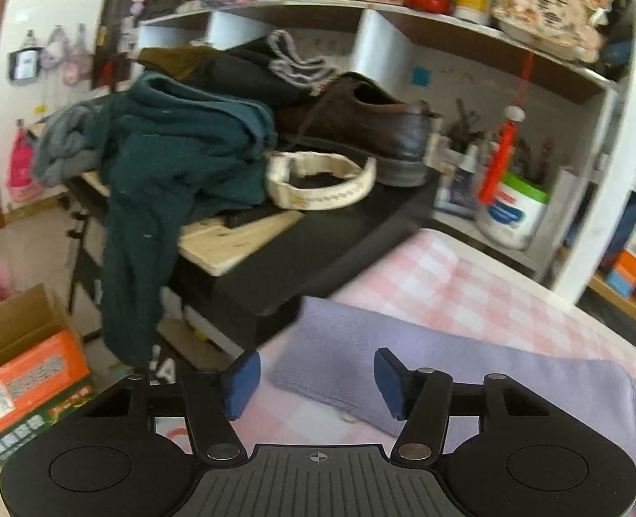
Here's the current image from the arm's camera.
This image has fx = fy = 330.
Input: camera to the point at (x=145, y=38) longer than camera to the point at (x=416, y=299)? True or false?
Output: true
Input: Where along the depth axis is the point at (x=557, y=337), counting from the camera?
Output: approximately 10.0 inches
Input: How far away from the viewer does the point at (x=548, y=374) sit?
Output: approximately 8.0 inches
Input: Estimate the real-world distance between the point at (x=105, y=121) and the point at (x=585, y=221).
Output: approximately 22.3 inches
